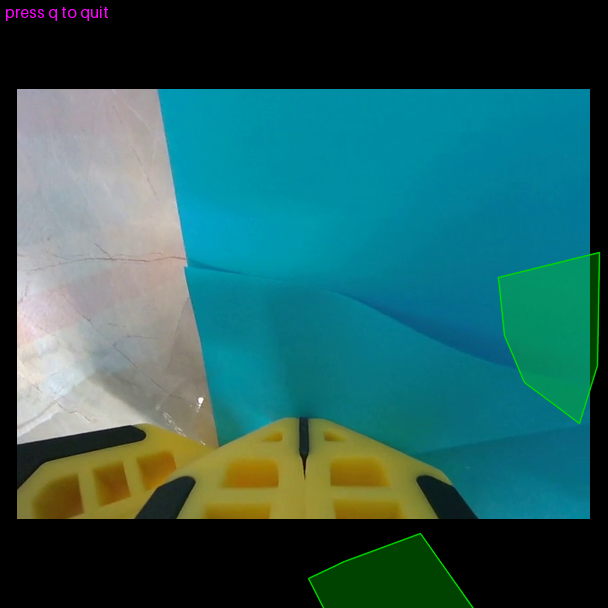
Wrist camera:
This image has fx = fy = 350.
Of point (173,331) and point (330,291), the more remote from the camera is point (173,331).
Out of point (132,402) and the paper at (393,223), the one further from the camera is point (132,402).
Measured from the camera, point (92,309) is 13 cm away.
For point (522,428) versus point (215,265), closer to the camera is point (522,428).
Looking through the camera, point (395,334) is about 7 cm away.
